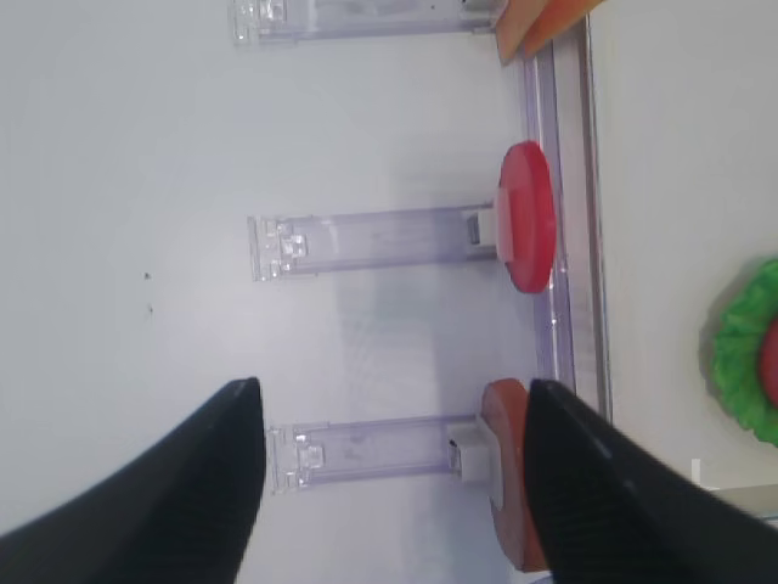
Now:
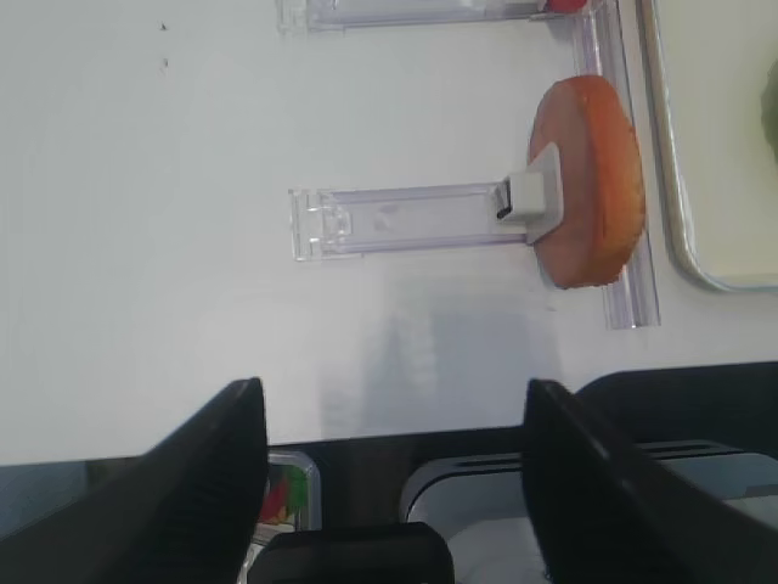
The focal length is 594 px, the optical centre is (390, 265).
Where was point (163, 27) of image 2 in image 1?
[147, 277]
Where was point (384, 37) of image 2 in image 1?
[354, 282]
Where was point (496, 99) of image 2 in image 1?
[456, 340]
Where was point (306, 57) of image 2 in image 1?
[282, 304]
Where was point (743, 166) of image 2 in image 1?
[677, 402]
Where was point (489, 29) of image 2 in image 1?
[451, 275]
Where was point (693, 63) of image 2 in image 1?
[639, 306]
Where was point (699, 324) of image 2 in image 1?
hidden
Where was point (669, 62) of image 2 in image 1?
[616, 305]
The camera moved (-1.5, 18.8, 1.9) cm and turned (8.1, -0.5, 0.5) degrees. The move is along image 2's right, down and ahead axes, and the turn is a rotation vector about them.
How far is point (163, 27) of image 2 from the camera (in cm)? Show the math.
Same point in image 1: (147, 277)
Lens distortion: small
Corrected for the turn = (147, 277) rotated by (-8.1, 0.5, -0.5) degrees = (150, 364)
Parallax in y = 364 - 27 = 337 px
Pixels from centre = 364 - 265 = 99 px
Depth = (focal length * move down - pixels from centre * move ahead) / parallax = (594 * 18.8 - 99 * 1.9) / 337 = (11167.2 - 188.1) / 337 = 10979.1 / 337 = 32.6 cm
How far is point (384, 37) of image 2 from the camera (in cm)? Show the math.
Same point in image 1: (354, 282)
Lens distortion: small
Corrected for the turn = (354, 282) rotated by (-8.1, 0.5, -0.5) degrees = (359, 367)
Parallax in y = 367 - 37 = 330 px
Pixels from centre = 367 - 265 = 102 px
Depth = (focal length * move down - pixels from centre * move ahead) / parallax = (594 * 18.8 - 102 * 1.9) / 330 = (11167.2 - 193.8) / 330 = 10973.4 / 330 = 33.3 cm
